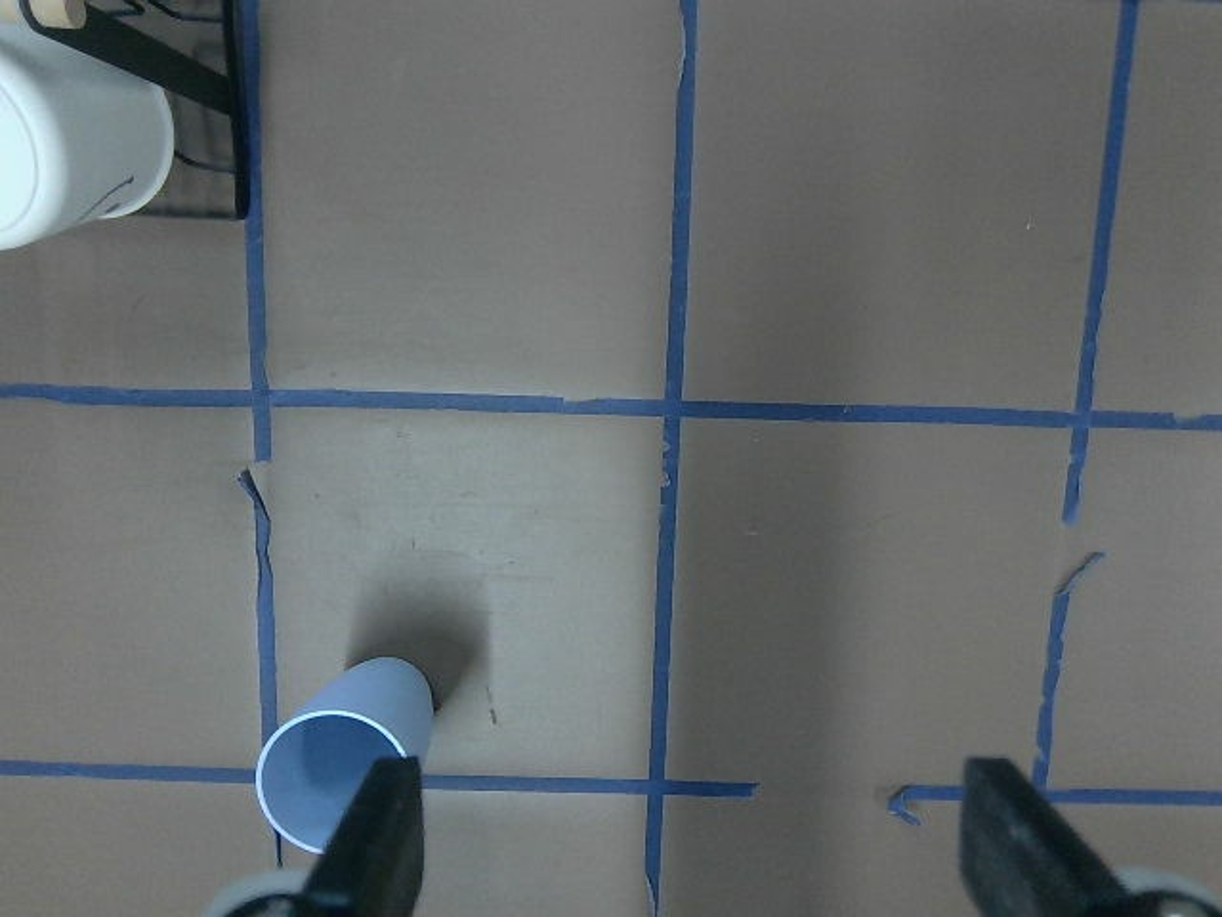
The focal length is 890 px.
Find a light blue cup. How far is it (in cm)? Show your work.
Location: (371, 715)
Edges: (265, 817), (425, 681)
Apparent size = sqrt((425 - 265)**2 + (817 - 681)**2) = 210 px
True size ~ 11.3 cm
Depth = focal length * true size / apparent size = 890 * 11.3 / 210 = 47.9 cm
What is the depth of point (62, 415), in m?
0.520
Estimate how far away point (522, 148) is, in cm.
49.7
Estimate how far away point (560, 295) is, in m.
0.510
